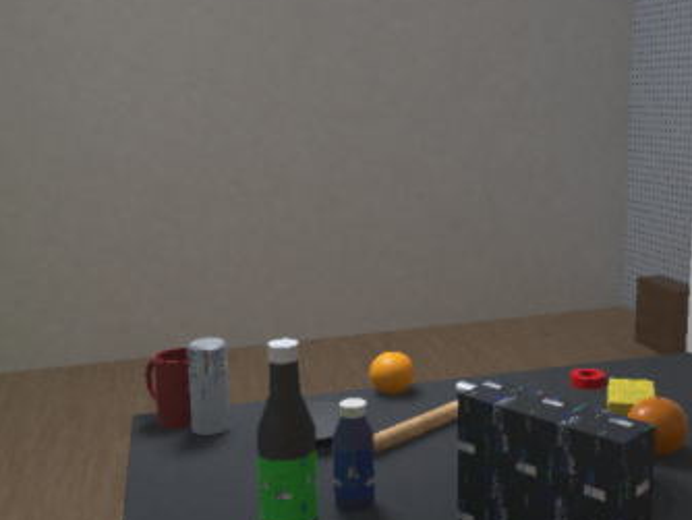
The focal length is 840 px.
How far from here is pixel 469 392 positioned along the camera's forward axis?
92.4 centimetres

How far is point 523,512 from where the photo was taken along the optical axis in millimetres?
875

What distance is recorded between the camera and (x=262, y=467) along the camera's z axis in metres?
0.90

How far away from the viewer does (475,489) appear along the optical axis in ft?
3.04

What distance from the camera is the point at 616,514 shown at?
782 millimetres

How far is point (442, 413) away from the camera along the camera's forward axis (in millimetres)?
1240

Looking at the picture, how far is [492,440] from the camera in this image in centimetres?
89.6

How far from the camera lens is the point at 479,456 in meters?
0.91
